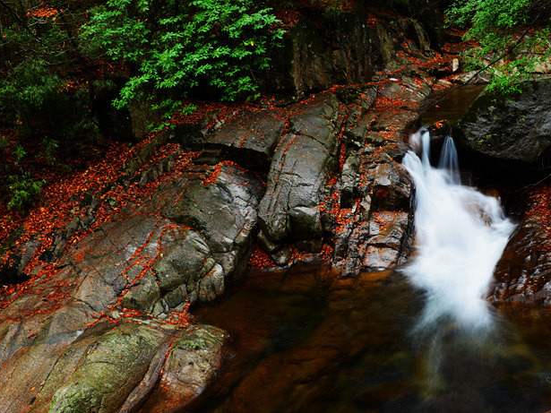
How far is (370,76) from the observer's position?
45.5 feet

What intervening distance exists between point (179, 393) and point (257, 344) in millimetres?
1684

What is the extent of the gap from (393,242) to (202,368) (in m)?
5.53

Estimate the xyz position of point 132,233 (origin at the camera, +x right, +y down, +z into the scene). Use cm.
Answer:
(-371, 70, 785)

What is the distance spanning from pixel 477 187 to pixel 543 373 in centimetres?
585

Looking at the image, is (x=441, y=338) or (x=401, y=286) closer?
(x=441, y=338)

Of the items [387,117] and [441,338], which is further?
[387,117]

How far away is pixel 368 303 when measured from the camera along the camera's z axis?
23.0 feet

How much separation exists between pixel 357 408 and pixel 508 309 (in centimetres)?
382

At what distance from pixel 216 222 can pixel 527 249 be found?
24.4 ft

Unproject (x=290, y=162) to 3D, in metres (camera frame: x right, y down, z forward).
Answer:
(0.45, -1.30, 9.03)

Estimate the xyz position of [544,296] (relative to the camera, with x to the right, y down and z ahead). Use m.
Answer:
(5.29, 1.76, 6.04)

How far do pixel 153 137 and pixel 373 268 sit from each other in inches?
315

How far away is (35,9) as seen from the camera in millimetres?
9176

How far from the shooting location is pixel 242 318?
6.91 metres

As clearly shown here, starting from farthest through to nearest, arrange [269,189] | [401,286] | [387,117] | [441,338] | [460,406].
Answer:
[387,117], [269,189], [401,286], [441,338], [460,406]

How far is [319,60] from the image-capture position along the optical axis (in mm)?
11963

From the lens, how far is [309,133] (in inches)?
380

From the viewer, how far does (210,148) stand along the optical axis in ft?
31.5

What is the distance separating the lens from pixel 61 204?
28.7 feet

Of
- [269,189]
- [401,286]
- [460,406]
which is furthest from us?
[269,189]

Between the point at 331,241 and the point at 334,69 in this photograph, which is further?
the point at 334,69

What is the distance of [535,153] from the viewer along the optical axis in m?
8.16
